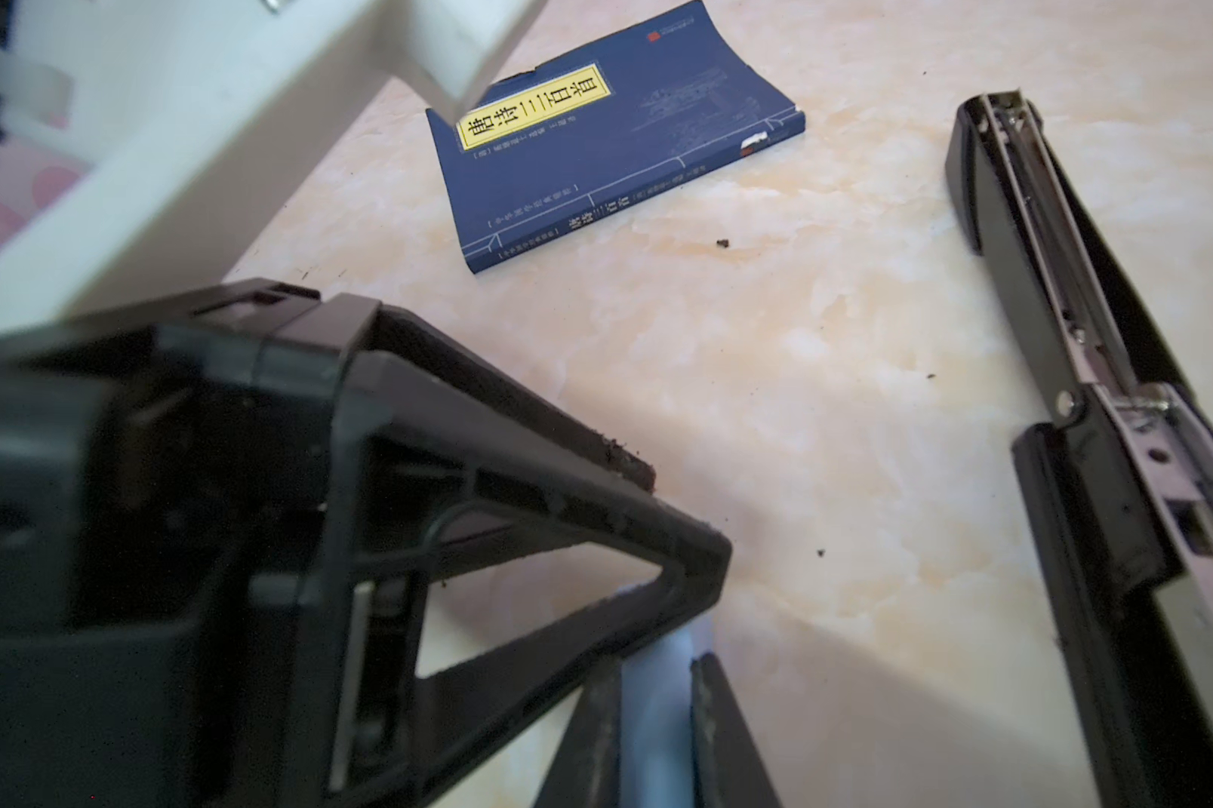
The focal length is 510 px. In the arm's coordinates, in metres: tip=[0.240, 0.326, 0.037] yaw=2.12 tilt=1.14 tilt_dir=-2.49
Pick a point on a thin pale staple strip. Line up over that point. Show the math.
Thin pale staple strip: at (656, 751)
Where the gripper would land: (650, 688)
Error right in the image: about 0.002 m
Error up in the image: about -0.010 m
Image right, in the arm's axes = (cos(yaw), sin(yaw)) = (cos(2.12), sin(2.12)) = (-0.522, 0.853)
Image up, in the arm's axes = (-sin(yaw), cos(yaw)) = (-0.853, -0.522)
Move = error right * image right + error up * image up = 0.002 * (-0.522, 0.853) + (-0.010) * (-0.853, -0.522) = (0.007, 0.007) m
New position = tip + move = (0.240, 0.326) + (0.007, 0.007) = (0.247, 0.333) m
Distance to move = sqrt(0.007^2 + 0.007^2) = 0.010 m
Lined up before the move (within 0.02 m)? 0.010 < 0.02, so yes
